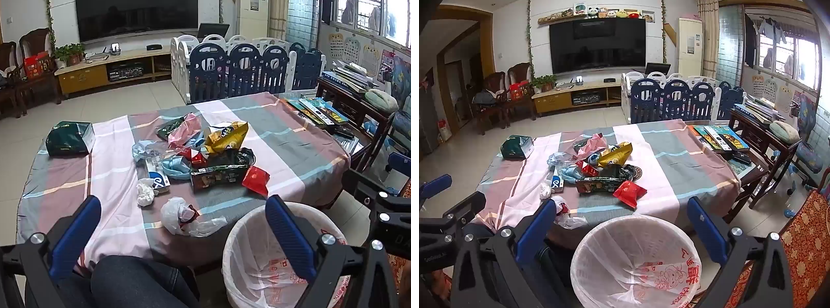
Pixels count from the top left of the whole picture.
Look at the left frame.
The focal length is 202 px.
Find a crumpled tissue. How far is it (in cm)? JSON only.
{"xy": [145, 194], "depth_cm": 42.7}
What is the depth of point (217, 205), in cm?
42.5
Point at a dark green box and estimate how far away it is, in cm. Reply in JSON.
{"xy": [69, 139], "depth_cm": 55.9}
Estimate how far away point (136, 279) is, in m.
0.25
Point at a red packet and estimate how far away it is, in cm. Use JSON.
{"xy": [255, 180], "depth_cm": 43.7}
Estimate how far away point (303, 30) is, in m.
2.26
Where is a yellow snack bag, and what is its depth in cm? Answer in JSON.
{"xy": [228, 134], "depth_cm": 49.3}
